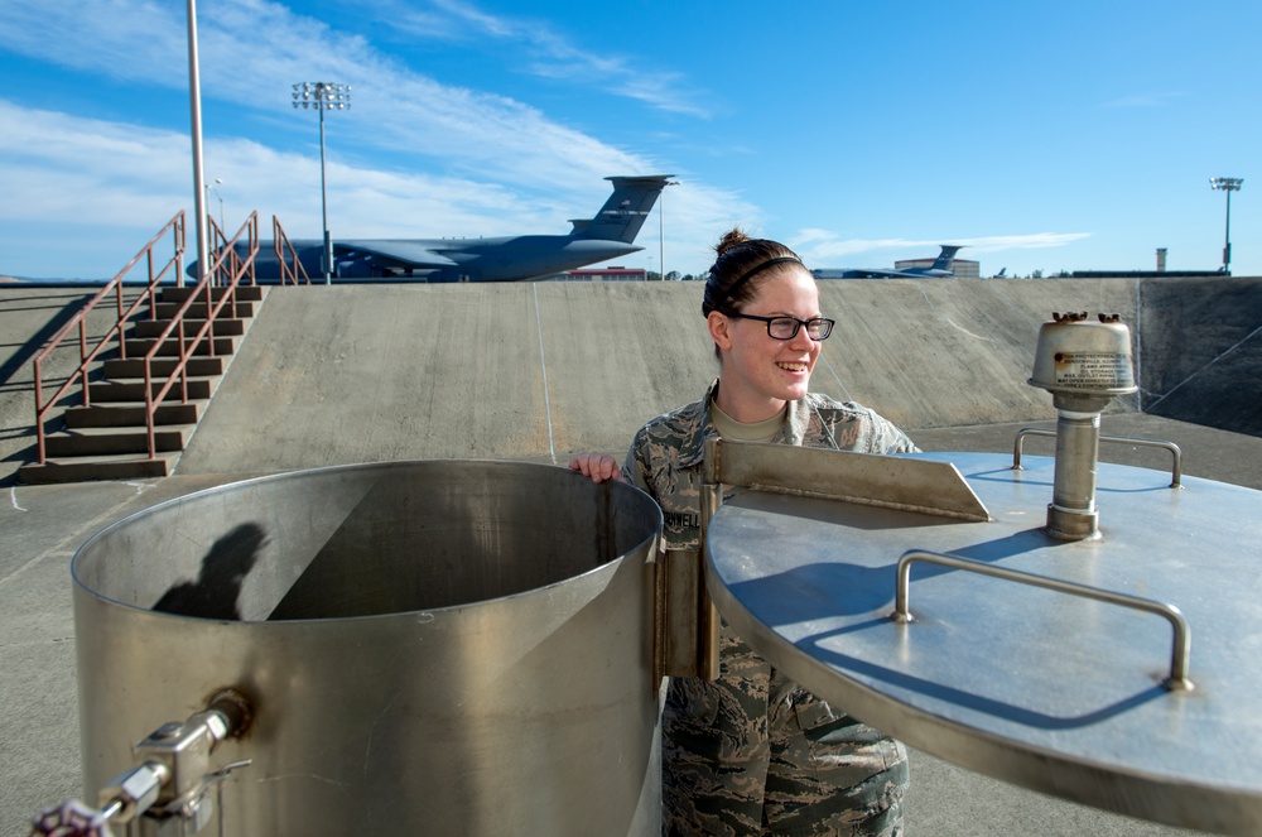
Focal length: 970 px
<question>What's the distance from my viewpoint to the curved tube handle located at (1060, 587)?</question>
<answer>It's roughly 1.110 metres from the lens.</answer>
